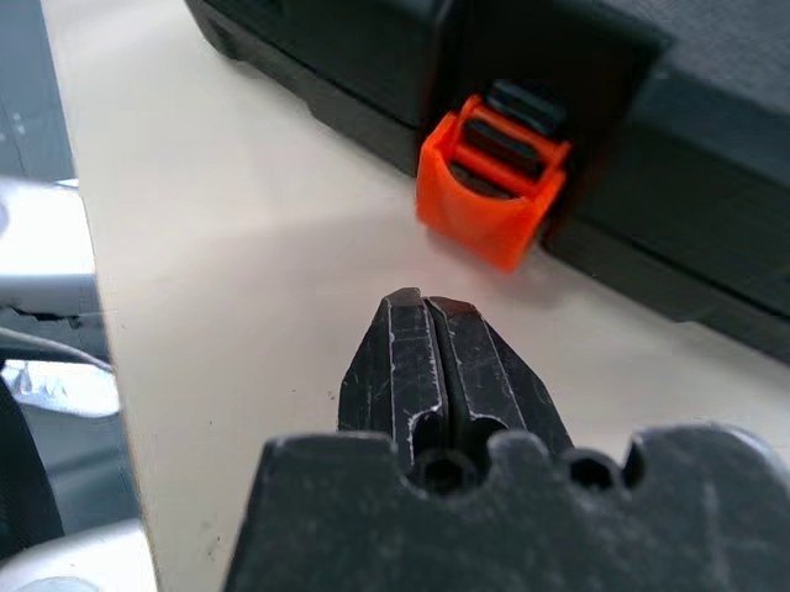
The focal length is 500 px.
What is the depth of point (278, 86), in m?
0.156
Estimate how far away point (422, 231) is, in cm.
13.5
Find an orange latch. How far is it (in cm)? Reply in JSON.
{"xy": [484, 200], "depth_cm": 10.0}
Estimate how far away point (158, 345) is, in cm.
12.5
